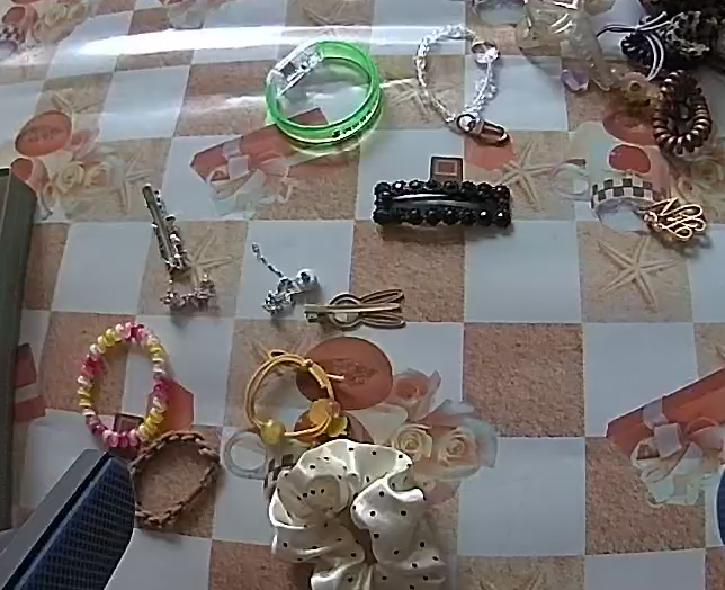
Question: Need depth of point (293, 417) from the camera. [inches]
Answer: Its depth is about 14.9 in.

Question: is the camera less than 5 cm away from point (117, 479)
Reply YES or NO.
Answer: NO.

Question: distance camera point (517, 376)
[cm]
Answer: The camera is 36.9 cm from point (517, 376).

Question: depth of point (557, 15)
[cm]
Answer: 41.9 cm.

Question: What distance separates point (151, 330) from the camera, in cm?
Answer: The depth is 41.0 cm.

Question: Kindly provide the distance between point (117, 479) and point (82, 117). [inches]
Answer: About 17.1 in apart.

